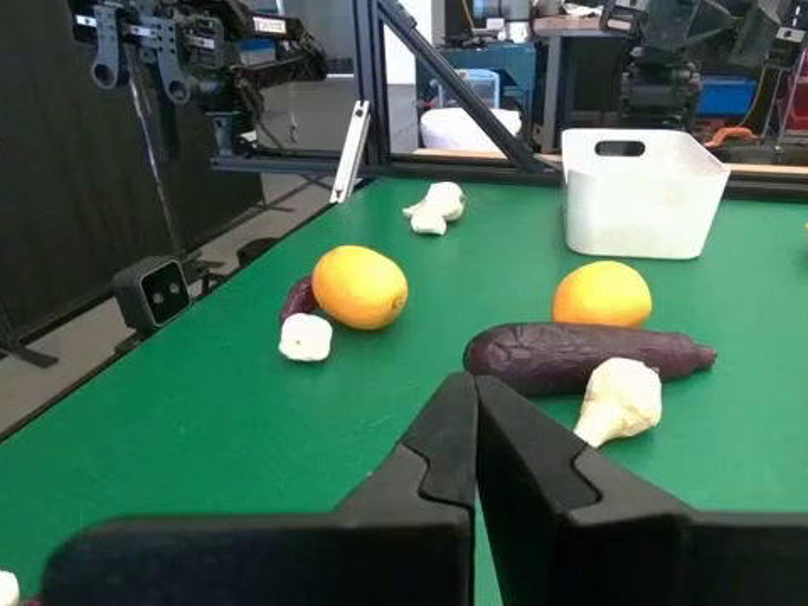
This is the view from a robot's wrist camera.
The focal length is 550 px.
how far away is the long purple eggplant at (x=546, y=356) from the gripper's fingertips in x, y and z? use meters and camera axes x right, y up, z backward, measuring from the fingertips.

(0.061, -0.012, -0.207)

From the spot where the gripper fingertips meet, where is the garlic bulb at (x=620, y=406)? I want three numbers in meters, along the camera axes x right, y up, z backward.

(0.093, -0.035, -0.174)

